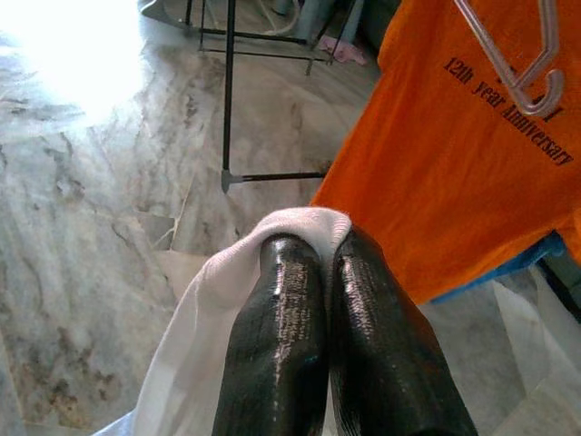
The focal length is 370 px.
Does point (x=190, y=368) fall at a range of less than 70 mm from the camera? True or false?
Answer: False.
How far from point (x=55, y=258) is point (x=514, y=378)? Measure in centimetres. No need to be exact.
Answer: 115 cm.
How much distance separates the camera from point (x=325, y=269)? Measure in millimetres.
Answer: 79 mm.
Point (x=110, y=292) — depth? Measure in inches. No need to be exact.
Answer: 31 in.
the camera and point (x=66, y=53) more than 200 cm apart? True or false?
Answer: False.
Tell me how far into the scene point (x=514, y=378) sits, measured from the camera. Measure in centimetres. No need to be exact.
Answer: 96 cm.
